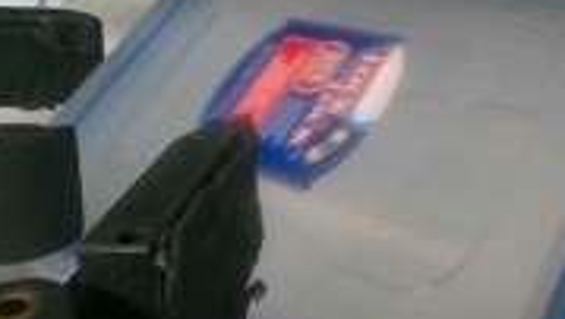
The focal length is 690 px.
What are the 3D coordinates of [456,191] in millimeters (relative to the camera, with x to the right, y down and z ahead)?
(25, 5, 97)

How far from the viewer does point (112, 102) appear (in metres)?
0.157

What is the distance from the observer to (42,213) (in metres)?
0.104

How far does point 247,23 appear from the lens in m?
0.155

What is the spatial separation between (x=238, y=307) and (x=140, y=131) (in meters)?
0.069

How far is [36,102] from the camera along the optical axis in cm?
18.3

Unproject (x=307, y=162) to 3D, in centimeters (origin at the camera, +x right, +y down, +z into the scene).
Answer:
(0.5, 0.0, 11.5)

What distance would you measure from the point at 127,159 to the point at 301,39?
4.2 cm

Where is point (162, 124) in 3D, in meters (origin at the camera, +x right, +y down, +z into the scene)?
(-0.023, -0.007, 0.145)

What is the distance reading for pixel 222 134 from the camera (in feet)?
0.303

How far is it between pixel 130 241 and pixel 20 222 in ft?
0.123

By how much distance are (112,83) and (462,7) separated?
0.080 metres

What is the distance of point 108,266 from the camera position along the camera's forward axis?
0.070 meters

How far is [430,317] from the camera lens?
90mm

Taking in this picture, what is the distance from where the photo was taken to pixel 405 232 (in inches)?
3.83

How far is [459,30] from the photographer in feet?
0.393
